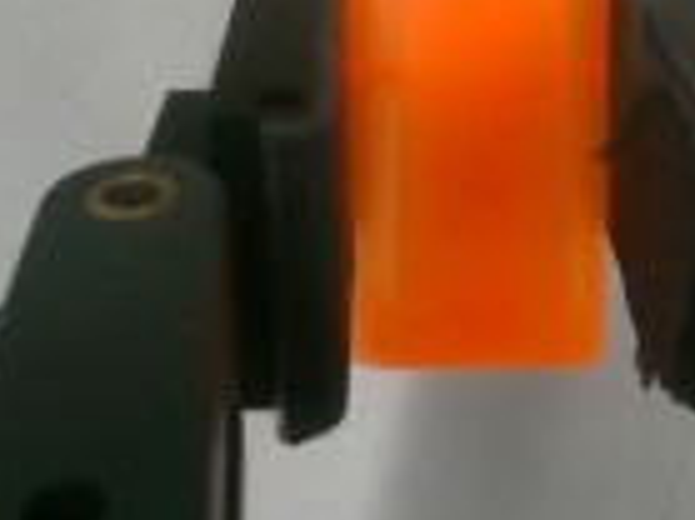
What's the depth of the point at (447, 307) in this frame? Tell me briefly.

87 mm.

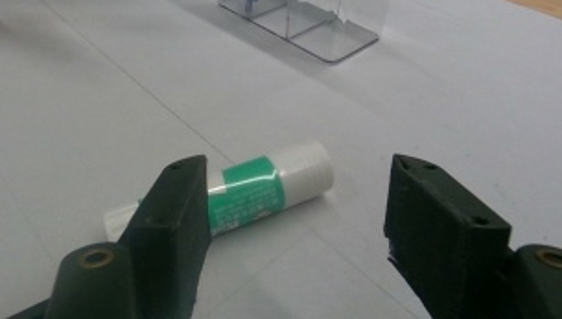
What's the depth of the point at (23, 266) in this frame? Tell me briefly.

160 mm.

